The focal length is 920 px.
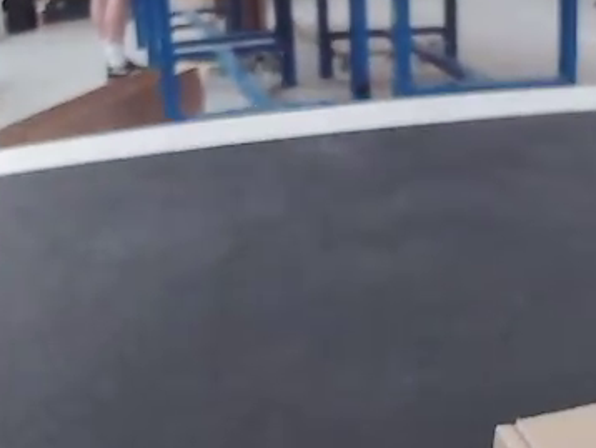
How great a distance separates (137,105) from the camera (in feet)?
10.269

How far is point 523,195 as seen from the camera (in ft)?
2.596

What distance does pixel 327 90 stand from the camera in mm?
4343

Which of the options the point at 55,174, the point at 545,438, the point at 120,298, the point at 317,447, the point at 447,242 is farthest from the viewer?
the point at 55,174

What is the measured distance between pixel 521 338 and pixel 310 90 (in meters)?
3.874

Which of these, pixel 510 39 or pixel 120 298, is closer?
pixel 120 298

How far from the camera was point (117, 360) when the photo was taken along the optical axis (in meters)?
0.556

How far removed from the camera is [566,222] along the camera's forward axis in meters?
0.732

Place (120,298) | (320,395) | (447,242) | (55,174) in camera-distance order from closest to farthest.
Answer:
(320,395), (120,298), (447,242), (55,174)

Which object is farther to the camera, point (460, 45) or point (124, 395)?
point (460, 45)

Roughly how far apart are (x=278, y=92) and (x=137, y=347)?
12.798 feet

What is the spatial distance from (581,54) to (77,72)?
2.947m

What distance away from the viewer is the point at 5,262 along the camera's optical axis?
71.6 centimetres

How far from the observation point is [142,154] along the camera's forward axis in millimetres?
966

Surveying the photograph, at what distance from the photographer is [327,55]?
15.178ft

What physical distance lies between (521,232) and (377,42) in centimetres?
401.8

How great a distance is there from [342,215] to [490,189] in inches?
5.66

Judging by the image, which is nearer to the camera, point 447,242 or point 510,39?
point 447,242

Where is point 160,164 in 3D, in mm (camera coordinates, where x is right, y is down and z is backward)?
(-140, -62, -929)

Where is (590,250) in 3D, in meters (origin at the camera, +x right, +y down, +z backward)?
(0.223, 0.019, -0.675)

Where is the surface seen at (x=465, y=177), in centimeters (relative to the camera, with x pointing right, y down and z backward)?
(15.4, -4.4, -84.1)

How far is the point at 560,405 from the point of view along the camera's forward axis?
481 mm

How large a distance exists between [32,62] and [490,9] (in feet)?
10.293
